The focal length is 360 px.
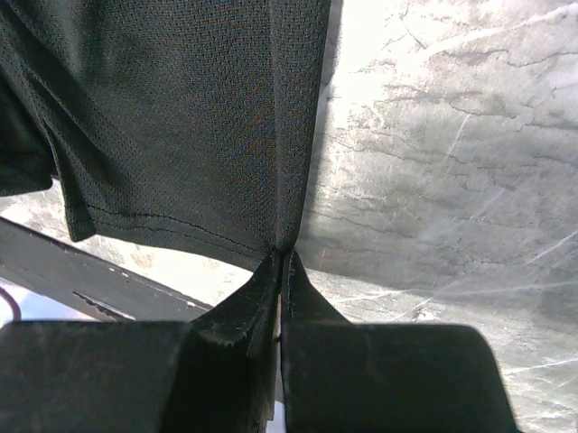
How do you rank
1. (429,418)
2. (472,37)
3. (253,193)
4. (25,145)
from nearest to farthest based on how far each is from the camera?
(429,418)
(472,37)
(253,193)
(25,145)

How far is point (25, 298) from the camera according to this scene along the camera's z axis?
36.9cm

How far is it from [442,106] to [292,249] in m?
0.079

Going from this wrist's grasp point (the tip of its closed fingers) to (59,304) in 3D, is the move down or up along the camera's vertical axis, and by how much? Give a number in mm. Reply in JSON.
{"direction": "down", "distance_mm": 68}

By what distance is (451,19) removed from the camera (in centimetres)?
7.2

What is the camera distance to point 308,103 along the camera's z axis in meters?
0.094

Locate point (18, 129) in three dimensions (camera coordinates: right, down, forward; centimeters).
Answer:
(-11.7, -3.6, 14.8)

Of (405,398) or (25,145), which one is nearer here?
(405,398)

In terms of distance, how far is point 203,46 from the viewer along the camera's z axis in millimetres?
96

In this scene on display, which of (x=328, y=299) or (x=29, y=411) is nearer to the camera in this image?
(x=29, y=411)

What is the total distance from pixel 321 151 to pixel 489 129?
0.045 m

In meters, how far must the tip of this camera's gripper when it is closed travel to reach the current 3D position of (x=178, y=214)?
0.050

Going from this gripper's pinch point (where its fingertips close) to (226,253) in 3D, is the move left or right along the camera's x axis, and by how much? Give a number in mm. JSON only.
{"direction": "left", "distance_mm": 27}

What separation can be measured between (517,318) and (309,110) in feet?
0.339

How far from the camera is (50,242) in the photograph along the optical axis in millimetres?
255

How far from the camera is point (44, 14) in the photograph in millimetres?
107

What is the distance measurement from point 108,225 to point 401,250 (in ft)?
0.464

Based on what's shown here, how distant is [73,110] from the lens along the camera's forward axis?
0.130 metres

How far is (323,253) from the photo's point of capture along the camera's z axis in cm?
14.1

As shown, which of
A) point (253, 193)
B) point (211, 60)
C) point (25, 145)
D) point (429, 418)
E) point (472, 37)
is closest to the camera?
point (429, 418)

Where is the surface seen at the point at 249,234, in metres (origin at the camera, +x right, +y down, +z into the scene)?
(-0.019, 0.008, 0.145)

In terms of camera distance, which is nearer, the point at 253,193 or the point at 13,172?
the point at 253,193

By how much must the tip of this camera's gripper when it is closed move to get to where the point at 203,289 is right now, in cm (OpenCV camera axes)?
(-4.9, 2.5, 6.0)

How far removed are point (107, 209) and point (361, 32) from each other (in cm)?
14.1

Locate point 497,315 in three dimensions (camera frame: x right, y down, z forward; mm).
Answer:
(73, 36, 127)

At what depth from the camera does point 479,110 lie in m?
0.081

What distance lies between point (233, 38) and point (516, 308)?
0.125m
